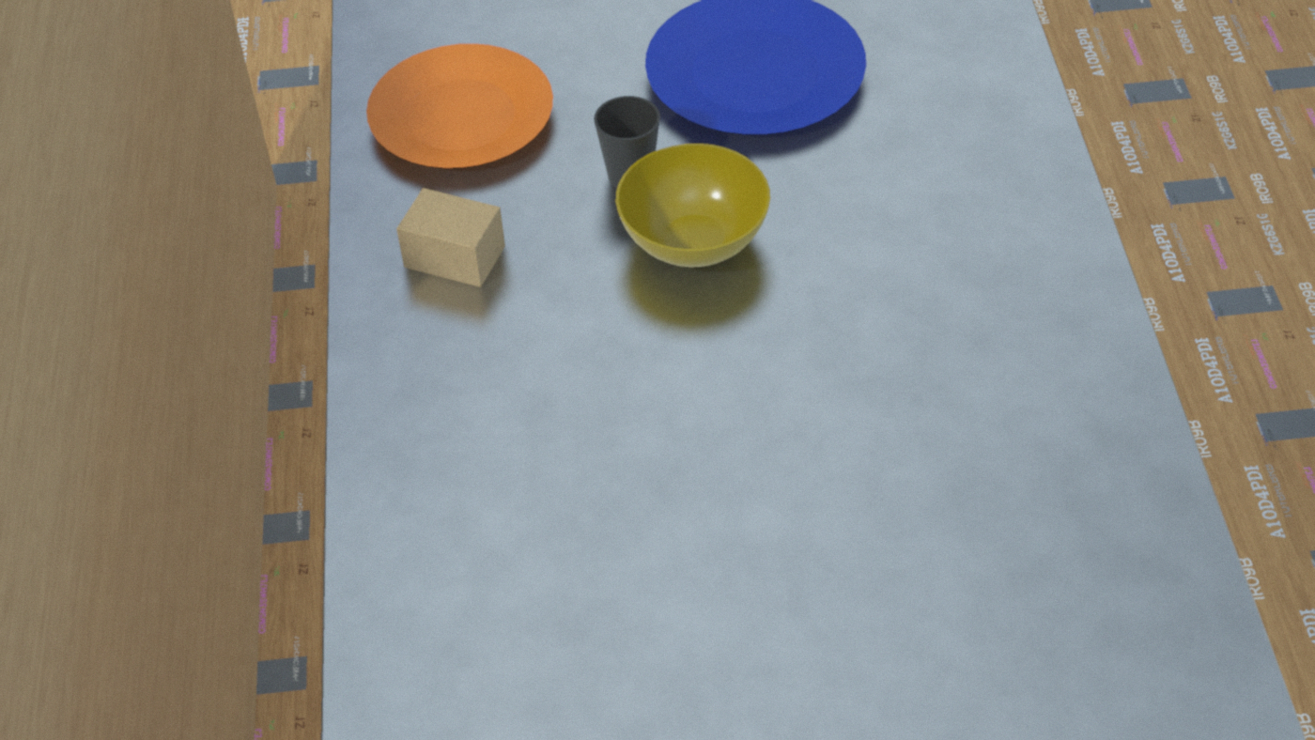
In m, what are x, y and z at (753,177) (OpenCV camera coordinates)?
(0.104, -0.207, 2.078)

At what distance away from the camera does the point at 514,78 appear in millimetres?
2261

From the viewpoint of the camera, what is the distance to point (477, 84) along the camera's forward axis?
2.27 metres

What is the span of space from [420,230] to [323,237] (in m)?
1.15

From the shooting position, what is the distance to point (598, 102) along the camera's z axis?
224.4 cm

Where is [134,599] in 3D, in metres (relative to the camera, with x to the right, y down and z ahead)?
(-0.529, 0.232, 1.953)

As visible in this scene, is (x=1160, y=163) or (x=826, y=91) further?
(x=1160, y=163)

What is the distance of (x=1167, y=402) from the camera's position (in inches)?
75.55

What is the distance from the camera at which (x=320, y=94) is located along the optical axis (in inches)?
132.72

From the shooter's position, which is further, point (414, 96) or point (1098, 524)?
point (414, 96)

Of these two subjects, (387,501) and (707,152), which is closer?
(387,501)

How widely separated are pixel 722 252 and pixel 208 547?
0.79 meters

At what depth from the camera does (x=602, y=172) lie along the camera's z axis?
2166mm

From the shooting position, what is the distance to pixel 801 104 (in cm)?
221.9

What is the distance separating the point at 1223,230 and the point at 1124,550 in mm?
1413

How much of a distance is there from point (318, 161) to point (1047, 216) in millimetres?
1540

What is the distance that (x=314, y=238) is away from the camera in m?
3.14
